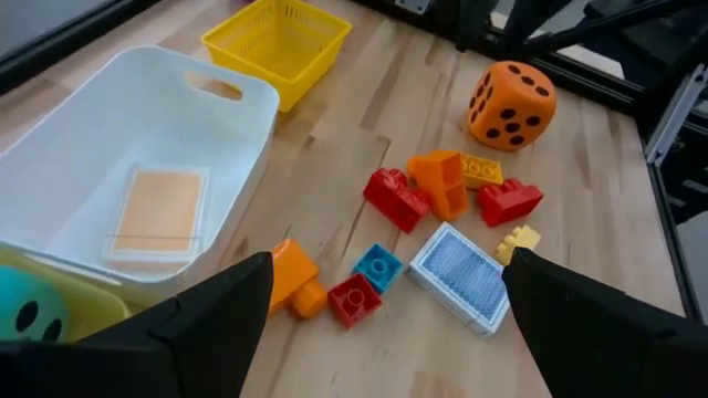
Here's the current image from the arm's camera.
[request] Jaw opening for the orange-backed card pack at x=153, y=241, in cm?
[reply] approx. 6.3cm
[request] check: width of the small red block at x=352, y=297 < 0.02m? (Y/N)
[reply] N
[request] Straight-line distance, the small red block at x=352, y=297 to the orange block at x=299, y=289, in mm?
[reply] approx. 46mm
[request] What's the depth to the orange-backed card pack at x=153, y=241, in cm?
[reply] approx. 27.1cm
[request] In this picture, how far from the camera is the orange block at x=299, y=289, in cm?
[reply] approx. 27.3cm
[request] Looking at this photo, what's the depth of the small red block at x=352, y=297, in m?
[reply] approx. 0.292m
